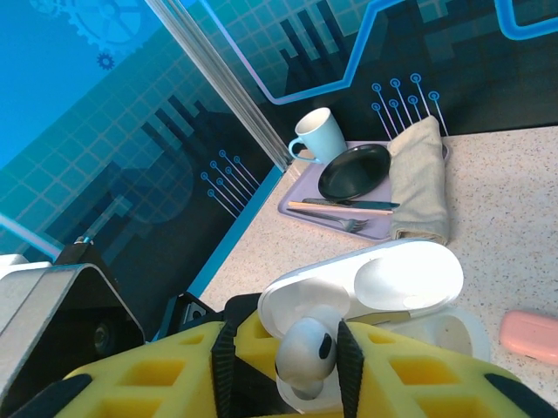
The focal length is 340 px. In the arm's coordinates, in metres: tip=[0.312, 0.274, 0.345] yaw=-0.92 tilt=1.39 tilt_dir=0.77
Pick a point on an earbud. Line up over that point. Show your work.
Earbud: pixel (307, 349)
Going straight down, the gripper lands at: (285, 339)
Error right in the picture ≈ 0.006 m
Error up in the picture ≈ -0.005 m
Picture right, in the arm's axes = (cos(yaw), sin(yaw)) = (cos(-0.92), sin(-0.92)) = (0.606, -0.796)
Picture up, in the arm's axes = (-sin(yaw), cos(yaw)) = (0.796, 0.606)
Move = error right × picture right + error up × picture up = 0.006 × (0.606, -0.796) + (-0.005) × (0.796, 0.606) = (0.000, -0.008) m
New position = tip + move = (0.312, 0.274) + (0.000, -0.008) = (0.312, 0.266) m
Length of the move = √(0.000² + (-0.008)²) = 0.008 m
Lined up before moving (within 0.02 m)? 0.008 < 0.02, so yes
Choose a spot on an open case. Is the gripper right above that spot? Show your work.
Open case: pixel (405, 279)
Going straight down, the gripper lands at: (285, 339)
Error right in the picture ≈ 0.035 m
Error up in the picture ≈ 0.013 m
Picture right, in the arm's axes = (cos(yaw), sin(yaw)) = (cos(-0.92), sin(-0.92)) = (0.606, -0.796)
Picture up, in the arm's axes = (-sin(yaw), cos(yaw)) = (0.796, 0.606)
Move = error right × picture right + error up × picture up = 0.035 × (0.606, -0.796) + 0.013 × (0.796, 0.606) = (0.032, -0.020) m
New position = tip + move = (0.312, 0.274) + (0.032, -0.020) = (0.344, 0.254) m
Length of the move = √(0.032² + (-0.020)²) = 0.038 m
Lined up (within 0.02 m)? 0.038 ≥ 0.02, so no
